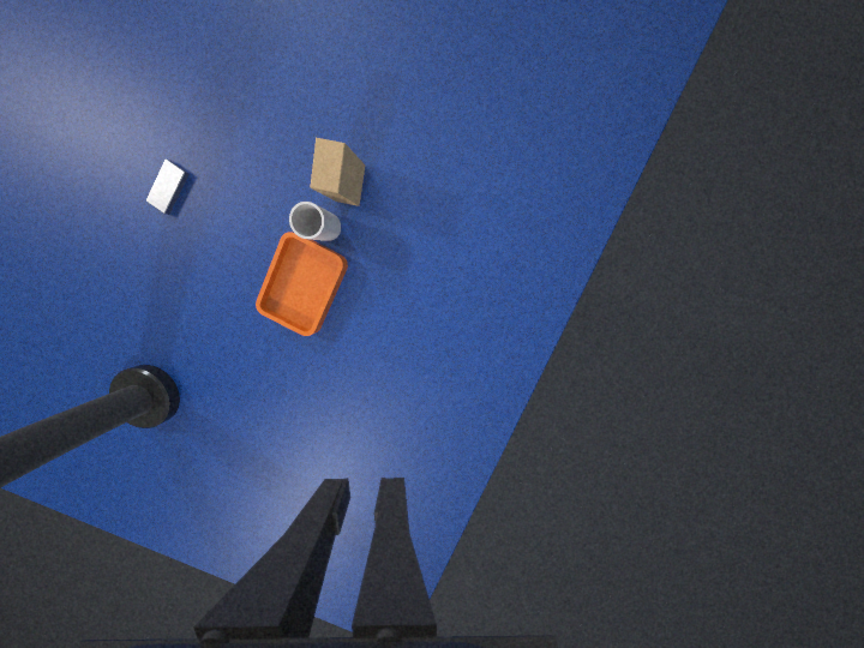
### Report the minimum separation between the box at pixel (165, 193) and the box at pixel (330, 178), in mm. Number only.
191

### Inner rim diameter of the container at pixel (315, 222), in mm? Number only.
34

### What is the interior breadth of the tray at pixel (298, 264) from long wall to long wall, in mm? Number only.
73

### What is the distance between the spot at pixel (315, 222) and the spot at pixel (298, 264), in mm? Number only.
58

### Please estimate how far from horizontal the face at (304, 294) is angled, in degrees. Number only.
0

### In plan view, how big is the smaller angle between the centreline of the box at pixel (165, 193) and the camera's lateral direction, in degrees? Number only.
55

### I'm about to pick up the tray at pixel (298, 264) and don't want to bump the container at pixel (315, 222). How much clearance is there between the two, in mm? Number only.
6

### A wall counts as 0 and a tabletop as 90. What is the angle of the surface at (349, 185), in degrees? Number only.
0

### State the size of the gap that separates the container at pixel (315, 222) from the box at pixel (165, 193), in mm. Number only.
169

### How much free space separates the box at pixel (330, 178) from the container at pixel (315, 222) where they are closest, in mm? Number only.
13

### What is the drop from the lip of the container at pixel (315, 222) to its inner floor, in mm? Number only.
50

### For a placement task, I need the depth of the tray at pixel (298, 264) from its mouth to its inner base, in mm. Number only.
13

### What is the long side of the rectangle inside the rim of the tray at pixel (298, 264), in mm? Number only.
102

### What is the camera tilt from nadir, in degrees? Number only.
11

